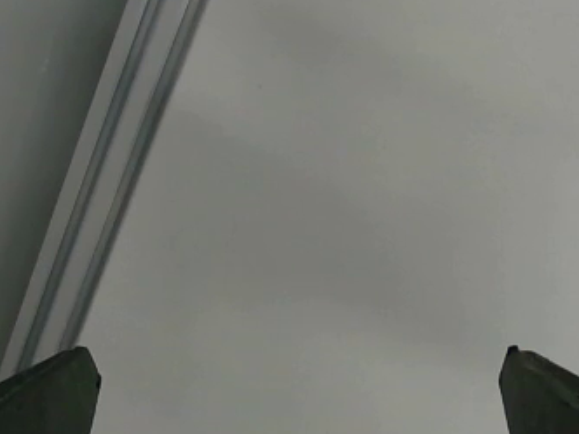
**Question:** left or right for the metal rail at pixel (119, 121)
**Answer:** Left.

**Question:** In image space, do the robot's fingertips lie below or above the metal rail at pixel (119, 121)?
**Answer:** Below.

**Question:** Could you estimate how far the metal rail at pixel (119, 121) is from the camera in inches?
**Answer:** 12.2 inches.

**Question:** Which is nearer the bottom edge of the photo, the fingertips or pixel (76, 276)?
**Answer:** The fingertips.

